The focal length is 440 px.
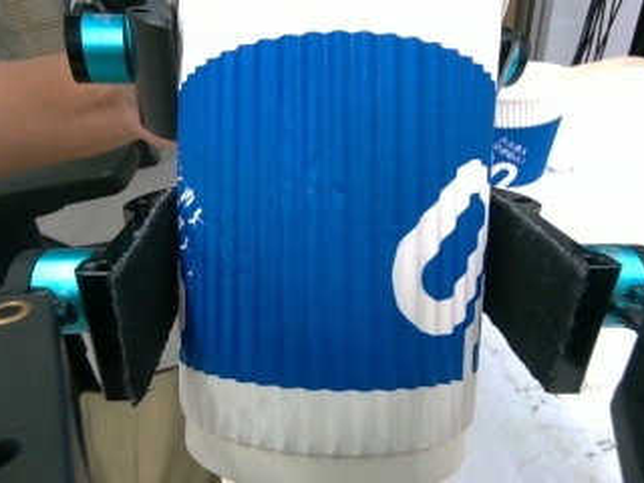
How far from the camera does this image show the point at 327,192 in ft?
0.24

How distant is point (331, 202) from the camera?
0.07m

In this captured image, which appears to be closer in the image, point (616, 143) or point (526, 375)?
point (526, 375)

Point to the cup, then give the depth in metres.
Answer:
(318, 202), 0.074 metres

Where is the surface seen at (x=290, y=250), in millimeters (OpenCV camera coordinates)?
(-5, 2, 75)

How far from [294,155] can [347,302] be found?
2.7cm

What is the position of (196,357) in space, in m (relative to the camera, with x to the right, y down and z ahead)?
(-0.025, 0.023, 0.084)

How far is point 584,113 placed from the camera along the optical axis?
0.47 m

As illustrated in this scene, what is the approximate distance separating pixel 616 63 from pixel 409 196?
0.65m

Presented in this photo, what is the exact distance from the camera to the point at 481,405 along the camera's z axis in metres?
0.23

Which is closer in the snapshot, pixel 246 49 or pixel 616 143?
pixel 246 49

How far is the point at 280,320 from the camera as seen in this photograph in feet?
0.25

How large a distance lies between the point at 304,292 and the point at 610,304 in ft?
0.18

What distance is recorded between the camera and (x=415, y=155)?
0.249 feet

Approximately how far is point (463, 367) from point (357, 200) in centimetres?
4.0

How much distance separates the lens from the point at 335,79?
0.240ft

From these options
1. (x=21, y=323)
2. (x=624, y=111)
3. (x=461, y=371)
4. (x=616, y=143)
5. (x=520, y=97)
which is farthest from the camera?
(x=624, y=111)

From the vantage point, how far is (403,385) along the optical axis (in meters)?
0.08
